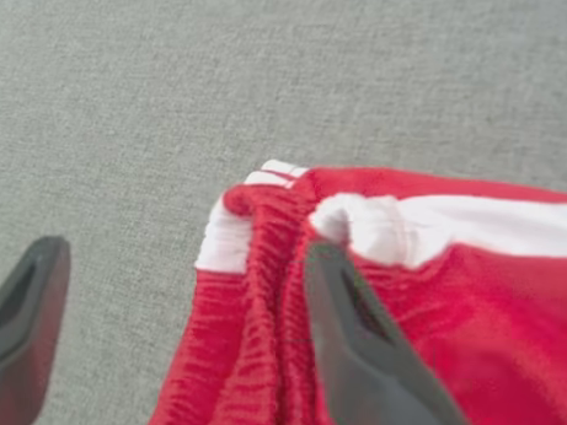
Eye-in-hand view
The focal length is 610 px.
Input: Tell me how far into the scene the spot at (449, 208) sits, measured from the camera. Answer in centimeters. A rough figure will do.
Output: Approx. 14 centimeters.
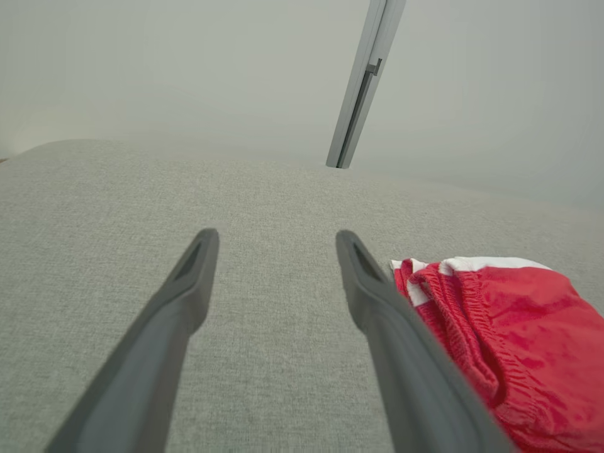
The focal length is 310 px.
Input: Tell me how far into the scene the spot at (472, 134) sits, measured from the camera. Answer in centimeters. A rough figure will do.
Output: Approx. 76 centimeters.
